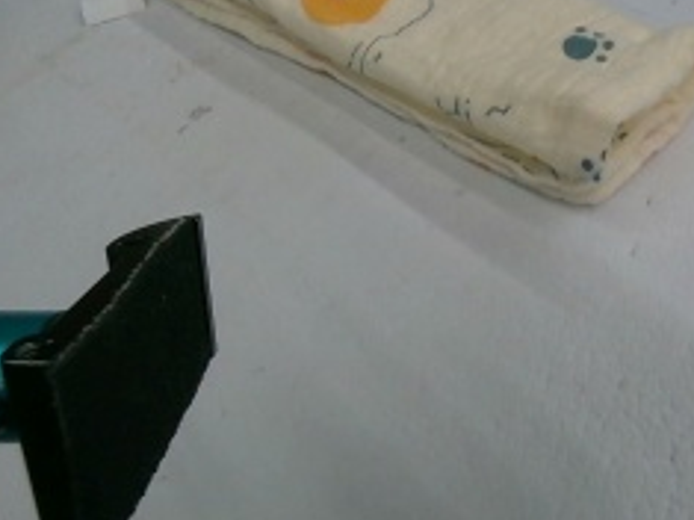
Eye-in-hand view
Which of point (618,421) and point (459,214) is the camera farther from? Reply in plain English.
Comparing point (459,214) and point (618,421), the more distant object is point (459,214).
Range to point (453,63)? Reply in plain English.
Point (453,63) lies at roughly 18.8 cm from the camera.
what is distance of point (583,246) to the camera
Reply in plain English.
The distance from the camera to point (583,246) is 17.7 cm.
Tell me the distance from the viewpoint to point (651,435). Reply in plain English.
Point (651,435) sits 14.5 cm from the camera.
